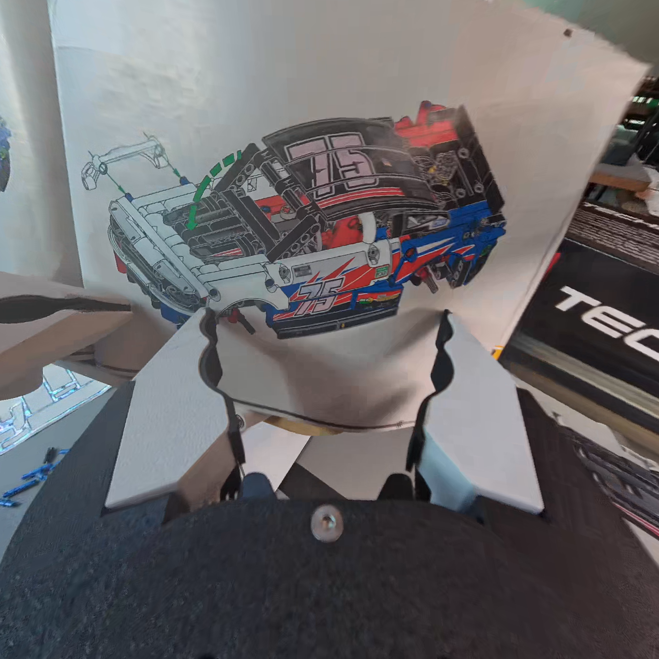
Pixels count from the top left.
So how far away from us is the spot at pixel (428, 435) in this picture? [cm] 6.9 cm.
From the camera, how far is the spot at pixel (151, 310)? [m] 0.147 m.
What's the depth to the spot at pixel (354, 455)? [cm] 31.4 cm.
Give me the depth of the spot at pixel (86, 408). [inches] 13.2 in.
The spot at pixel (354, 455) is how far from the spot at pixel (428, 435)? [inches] 10.7 in.
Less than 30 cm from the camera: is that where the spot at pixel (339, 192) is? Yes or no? Yes.
